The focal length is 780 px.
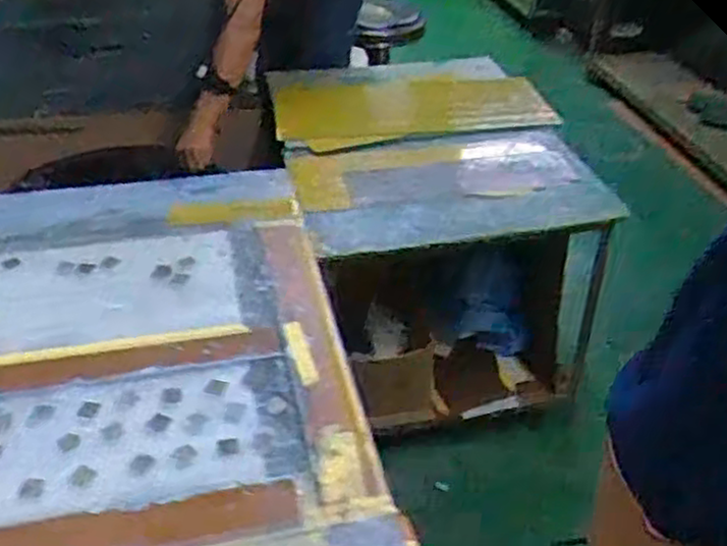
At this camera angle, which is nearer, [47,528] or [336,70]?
[47,528]

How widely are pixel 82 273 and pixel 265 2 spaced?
119.7 cm

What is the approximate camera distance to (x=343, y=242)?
1551mm

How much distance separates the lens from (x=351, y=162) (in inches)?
71.33

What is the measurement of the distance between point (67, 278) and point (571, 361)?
4.058 feet

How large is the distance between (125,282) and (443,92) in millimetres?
1393

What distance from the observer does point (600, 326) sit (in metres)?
1.876

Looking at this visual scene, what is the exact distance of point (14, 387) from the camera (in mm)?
889

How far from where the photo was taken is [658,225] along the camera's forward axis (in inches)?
71.98

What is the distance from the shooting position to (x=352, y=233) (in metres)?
1.570

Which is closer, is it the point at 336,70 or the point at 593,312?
the point at 593,312

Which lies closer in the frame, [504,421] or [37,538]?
[37,538]

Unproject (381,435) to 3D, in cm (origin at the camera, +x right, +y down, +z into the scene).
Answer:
(4.2, 38.7, 185.1)

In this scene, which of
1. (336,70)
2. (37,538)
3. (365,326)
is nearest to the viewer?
(37,538)

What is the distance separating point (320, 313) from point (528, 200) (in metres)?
0.780

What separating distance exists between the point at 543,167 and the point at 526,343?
1.531ft

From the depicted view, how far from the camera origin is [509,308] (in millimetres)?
1944

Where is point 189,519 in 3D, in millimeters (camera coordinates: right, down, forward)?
(-169, 240, 757)

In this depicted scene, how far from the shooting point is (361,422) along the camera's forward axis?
86.2 cm

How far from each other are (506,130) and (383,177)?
455mm

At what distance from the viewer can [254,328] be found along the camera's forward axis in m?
0.982

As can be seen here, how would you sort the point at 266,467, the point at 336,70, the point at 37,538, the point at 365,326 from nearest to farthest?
the point at 37,538, the point at 266,467, the point at 365,326, the point at 336,70

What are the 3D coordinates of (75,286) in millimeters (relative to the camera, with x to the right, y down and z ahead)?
(-389, 19, 1049)
